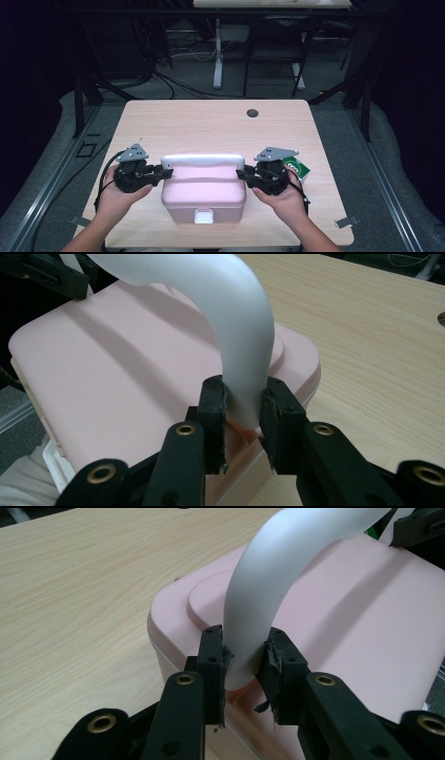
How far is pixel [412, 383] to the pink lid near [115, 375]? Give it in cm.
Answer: approx. 33.2 centimeters
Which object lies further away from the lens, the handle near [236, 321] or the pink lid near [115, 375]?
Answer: the pink lid
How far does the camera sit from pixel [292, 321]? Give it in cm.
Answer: approx. 37.4 centimeters
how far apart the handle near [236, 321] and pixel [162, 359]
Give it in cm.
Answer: approx. 9.1 centimeters
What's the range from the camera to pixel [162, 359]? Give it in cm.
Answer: approx. 15.3 centimeters
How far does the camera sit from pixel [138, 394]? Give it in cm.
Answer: approx. 12.7 centimeters
